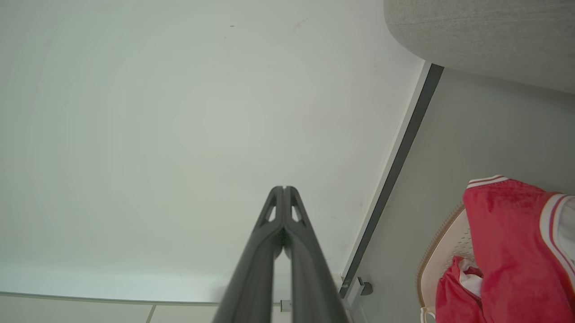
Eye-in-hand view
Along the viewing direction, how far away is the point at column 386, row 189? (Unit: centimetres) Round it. 82 cm
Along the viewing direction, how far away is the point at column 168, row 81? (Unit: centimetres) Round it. 59 cm
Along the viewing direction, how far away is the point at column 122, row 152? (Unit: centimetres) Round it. 68 cm
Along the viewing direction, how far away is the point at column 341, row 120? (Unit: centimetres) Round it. 68 cm
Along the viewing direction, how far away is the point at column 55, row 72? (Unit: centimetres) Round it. 54 cm
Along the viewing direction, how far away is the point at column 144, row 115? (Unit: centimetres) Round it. 63 cm
